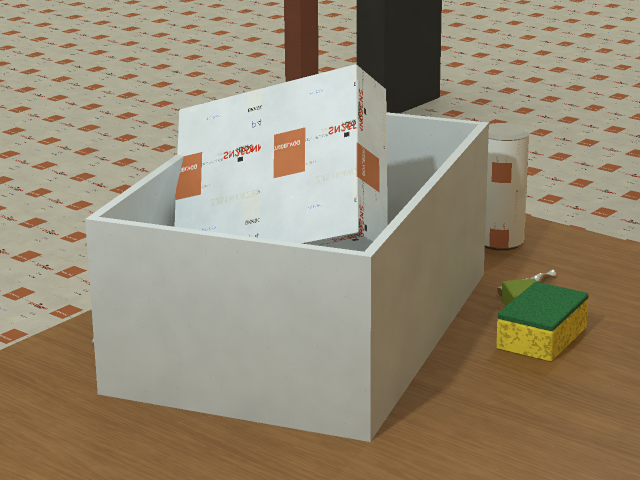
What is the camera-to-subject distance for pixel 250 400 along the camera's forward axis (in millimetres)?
1306

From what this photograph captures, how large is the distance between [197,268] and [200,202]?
160mm

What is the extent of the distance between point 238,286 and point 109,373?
165mm

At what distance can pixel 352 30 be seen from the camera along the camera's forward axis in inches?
226.19

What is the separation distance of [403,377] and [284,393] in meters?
0.123

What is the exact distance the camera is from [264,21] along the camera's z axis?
5.891 m

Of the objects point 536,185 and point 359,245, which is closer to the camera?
point 359,245

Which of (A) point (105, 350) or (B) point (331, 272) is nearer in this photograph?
(B) point (331, 272)

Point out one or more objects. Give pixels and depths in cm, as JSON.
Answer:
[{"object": "box", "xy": [289, 162], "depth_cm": 138.7}, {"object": "sponge", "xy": [542, 321], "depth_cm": 140.8}]

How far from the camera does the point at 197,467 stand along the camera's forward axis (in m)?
1.242

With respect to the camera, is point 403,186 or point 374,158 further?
point 403,186

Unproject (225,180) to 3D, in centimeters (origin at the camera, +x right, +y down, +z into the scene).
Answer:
(-8.9, -5.6, 141.9)

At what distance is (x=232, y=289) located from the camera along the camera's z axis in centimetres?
127.2

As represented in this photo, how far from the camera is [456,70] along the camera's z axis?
520.7cm

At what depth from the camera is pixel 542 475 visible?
122.5 centimetres

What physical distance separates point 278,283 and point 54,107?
3.708 m

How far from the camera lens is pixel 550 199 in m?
4.017

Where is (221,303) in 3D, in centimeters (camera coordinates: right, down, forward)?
(-8.4, 5.4, 128.1)
